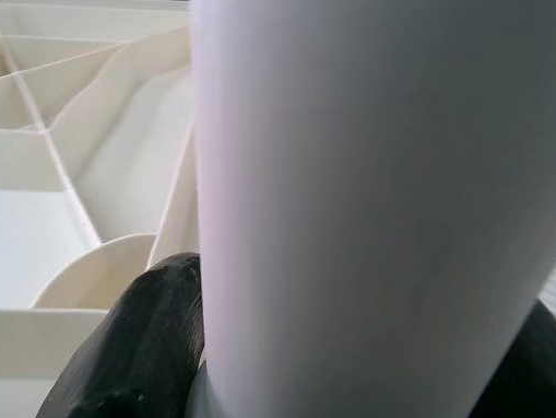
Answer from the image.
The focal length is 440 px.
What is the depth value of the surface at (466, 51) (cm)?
4.1

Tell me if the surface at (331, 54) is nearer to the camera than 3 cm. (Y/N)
N.

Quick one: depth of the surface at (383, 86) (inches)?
1.7

